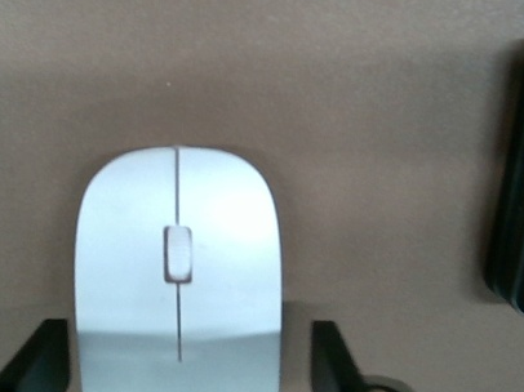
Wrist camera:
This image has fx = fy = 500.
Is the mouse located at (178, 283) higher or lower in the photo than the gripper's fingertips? higher
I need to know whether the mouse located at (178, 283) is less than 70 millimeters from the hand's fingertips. yes
